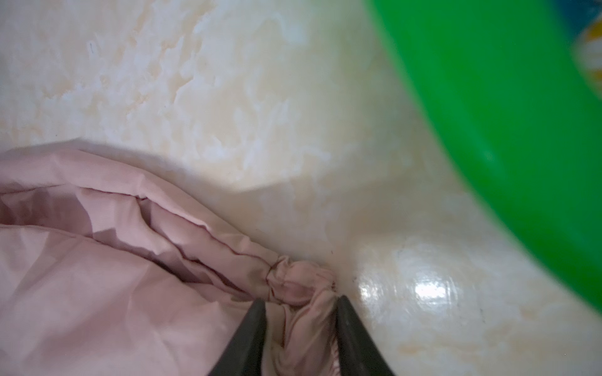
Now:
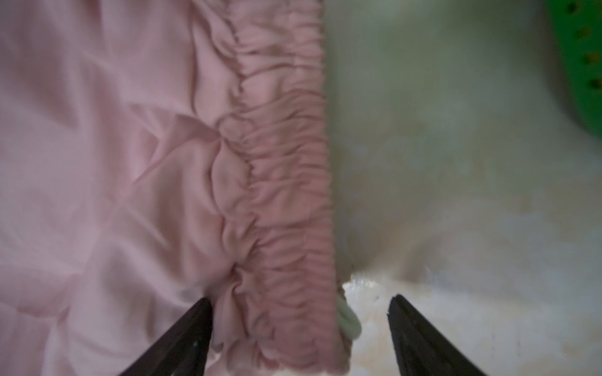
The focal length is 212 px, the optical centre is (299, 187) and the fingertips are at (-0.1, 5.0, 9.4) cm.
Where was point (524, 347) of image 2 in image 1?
[486, 311]
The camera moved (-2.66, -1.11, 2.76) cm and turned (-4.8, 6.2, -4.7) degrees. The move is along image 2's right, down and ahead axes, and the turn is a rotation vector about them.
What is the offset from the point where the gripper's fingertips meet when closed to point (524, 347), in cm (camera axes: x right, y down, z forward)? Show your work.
Match in image 1: (486, 311)
Lens distortion: small
Without the rotation = (486, 311) rotated by (4.8, -6.2, 4.7) degrees = (433, 292)
Parallax in x = 433 − 524 = -91 px
Pixels from centre = 433 − 299 = 134 px
Depth = (focal length × move right − pixels from centre × move ahead) / parallax = (212 × (-2.66) − 134 × 2.76) / (-91) = (-563.92 − 369.84) / (-91) = -933.76 / (-91) = 10.3 cm
Right of the camera ≈ 11.0 cm
Down from the camera ≈ 7.3 cm
Offset = (right, down, depth) − fingertips = (11.0, 7.3, 10.3) − (-0.1, 5.0, 9.4) = (11.1, 2.3, 0.9) cm
Is that point where the fingertips would close? no
